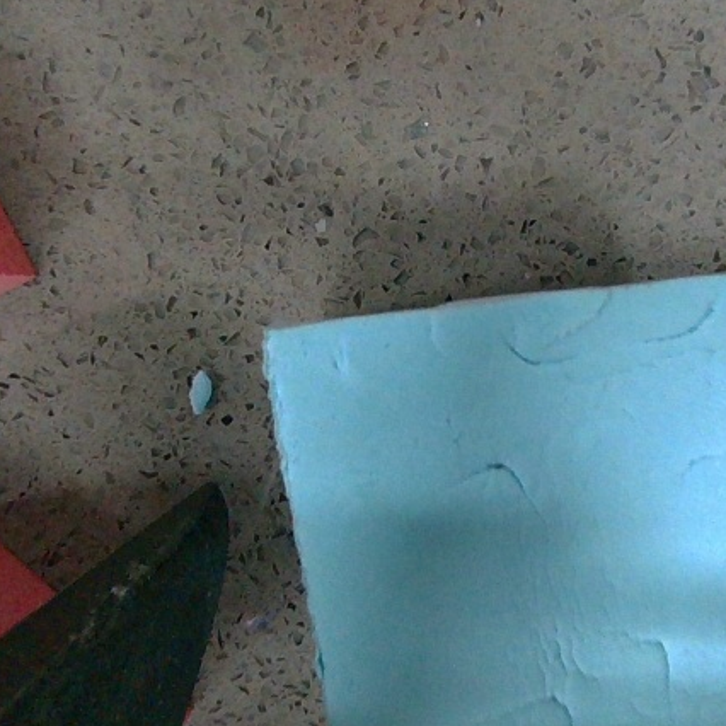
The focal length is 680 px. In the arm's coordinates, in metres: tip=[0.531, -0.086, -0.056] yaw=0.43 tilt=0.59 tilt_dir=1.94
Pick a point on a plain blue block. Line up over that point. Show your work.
Plain blue block: at (553, 489)
Going straight down, the gripper lands at: (512, 511)
Error right in the image ≈ -0.001 m
Error up in the image ≈ 0.006 m
Image right, in the arm's axes = (cos(yaw), sin(yaw)) = (cos(0.43), sin(0.43)) = (0.909, 0.417)
Image up, in the arm's axes = (-sin(yaw), cos(yaw)) = (-0.417, 0.909)
Move = error right × image right + error up × image up = -0.001 × (0.909, 0.417) + 0.006 × (-0.417, 0.909) = (-0.003, 0.005) m
New position = tip + move = (0.531, -0.086) + (-0.003, 0.005) = (0.528, -0.081) m
Length of the move = √((-0.003)² + 0.005²) = 0.006 m
Lined up already (within 0.02 m)? 0.006 < 0.02, so yes
